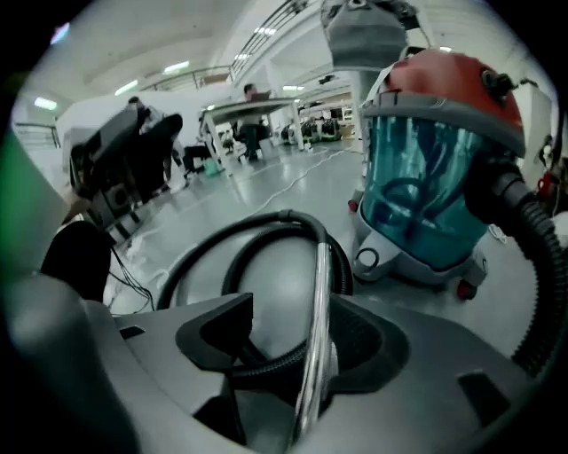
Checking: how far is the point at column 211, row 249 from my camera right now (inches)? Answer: The depth is 18.4 in.
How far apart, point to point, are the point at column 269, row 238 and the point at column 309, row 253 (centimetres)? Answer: My estimate is 14.0 cm.
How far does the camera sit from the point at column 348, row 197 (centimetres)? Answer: Its depth is about 57.5 cm.
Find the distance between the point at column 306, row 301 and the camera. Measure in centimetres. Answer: The point at column 306, row 301 sits about 28.0 cm away.
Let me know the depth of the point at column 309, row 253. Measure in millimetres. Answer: The camera is 376 mm from the point at column 309, row 253.
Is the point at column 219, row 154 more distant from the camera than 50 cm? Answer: Yes.
